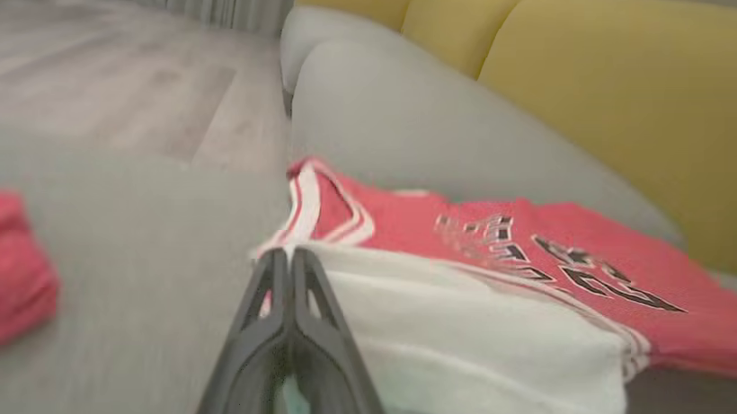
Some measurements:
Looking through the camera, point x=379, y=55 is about 49.8 in away.
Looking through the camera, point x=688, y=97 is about 34.0 in away.
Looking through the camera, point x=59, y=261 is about 7.8 in away.
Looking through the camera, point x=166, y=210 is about 10.6 in away.
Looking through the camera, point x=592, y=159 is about 37.0 in away.
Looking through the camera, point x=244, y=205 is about 12.1 in away.
